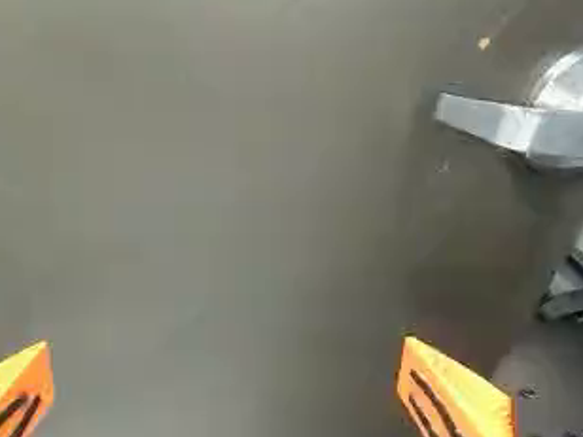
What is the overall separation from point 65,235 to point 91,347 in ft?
0.312

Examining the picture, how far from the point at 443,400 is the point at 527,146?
7.07 inches

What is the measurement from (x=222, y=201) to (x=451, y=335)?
26.0 centimetres

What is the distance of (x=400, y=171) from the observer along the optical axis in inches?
13.10

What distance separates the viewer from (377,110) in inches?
12.06

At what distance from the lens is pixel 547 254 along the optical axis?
1.375ft

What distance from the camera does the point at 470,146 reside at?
34.2 centimetres

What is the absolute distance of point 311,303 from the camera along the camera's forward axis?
0.361 metres

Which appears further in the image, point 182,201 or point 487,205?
point 487,205

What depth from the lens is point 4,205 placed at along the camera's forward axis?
0.250 m

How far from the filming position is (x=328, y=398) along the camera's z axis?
0.419 meters

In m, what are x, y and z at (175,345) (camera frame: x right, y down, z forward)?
(-0.091, 0.099, 0.335)

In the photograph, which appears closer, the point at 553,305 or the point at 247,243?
the point at 247,243

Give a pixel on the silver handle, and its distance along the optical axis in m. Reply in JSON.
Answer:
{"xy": [576, 127], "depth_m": 0.285}

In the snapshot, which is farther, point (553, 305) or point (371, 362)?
point (553, 305)

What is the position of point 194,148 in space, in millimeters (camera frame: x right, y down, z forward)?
(-61, -43, 276)

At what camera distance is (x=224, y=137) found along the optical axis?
279mm

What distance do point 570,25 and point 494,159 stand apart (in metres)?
0.092
